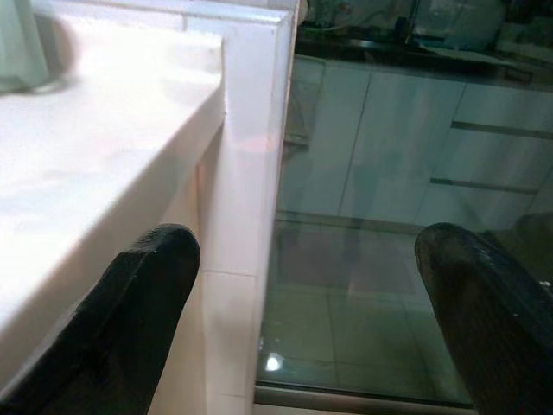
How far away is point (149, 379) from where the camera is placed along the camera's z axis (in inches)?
2.94

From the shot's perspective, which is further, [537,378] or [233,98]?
[233,98]

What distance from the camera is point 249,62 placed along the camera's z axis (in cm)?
30.2

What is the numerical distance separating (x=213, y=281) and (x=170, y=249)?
383mm

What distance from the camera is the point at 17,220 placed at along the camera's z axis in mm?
115

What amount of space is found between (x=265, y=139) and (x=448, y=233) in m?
0.267

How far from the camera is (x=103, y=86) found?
0.865 ft

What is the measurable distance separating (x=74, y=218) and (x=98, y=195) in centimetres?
1.6

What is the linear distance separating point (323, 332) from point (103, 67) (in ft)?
2.564

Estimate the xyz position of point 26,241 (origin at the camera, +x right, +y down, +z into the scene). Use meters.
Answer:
(-0.076, 0.010, 0.107)

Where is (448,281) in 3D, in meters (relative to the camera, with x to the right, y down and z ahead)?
(0.041, 0.017, 0.084)

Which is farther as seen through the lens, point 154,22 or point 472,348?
point 154,22

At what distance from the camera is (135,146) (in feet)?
0.583

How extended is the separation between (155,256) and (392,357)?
0.947m

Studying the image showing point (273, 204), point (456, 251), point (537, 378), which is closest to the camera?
point (537, 378)

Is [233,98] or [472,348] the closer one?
[472,348]

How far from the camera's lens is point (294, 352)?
2.893ft

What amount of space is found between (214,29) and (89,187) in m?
0.207

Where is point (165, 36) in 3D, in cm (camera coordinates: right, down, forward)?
(-9.3, -14.4, 29.0)

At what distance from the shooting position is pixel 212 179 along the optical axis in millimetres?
372

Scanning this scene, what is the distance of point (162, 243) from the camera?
0.269 ft

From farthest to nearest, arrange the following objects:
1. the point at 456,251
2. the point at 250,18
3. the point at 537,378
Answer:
the point at 250,18 → the point at 456,251 → the point at 537,378

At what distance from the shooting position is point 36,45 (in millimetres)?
242
